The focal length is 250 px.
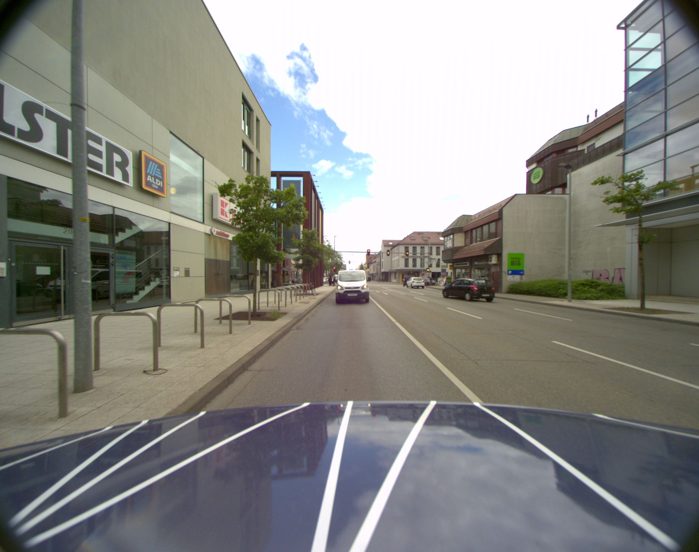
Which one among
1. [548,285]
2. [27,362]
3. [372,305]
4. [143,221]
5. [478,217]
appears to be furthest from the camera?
[478,217]

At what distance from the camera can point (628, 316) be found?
32.0 ft

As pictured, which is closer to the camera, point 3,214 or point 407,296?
point 3,214

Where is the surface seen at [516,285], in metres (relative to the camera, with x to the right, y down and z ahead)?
(14.22, 0.54, 21.14)

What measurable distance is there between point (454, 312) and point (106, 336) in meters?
11.4

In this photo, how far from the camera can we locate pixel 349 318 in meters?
9.63

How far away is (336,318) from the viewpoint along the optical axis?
9854 mm

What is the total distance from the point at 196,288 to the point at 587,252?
2904 centimetres

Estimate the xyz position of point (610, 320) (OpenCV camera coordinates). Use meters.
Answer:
(9.41, 1.52, 8.90)

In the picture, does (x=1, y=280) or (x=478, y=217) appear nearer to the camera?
(x=1, y=280)

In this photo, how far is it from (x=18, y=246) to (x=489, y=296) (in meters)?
18.4

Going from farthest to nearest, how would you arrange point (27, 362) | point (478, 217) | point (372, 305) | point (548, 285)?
point (478, 217)
point (548, 285)
point (372, 305)
point (27, 362)

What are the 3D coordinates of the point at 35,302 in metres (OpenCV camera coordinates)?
(-12.05, 0.91, 9.39)

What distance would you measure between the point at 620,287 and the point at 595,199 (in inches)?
348

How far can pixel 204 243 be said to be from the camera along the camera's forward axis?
45.3 ft

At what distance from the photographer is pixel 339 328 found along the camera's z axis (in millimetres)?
7826

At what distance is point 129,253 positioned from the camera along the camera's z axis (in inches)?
550

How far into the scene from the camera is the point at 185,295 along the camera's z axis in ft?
39.9

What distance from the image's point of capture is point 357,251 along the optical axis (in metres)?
41.4

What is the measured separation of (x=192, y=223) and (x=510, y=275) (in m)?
24.7

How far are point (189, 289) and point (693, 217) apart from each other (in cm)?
2506

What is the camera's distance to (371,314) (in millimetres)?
10071

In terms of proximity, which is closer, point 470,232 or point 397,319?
point 397,319
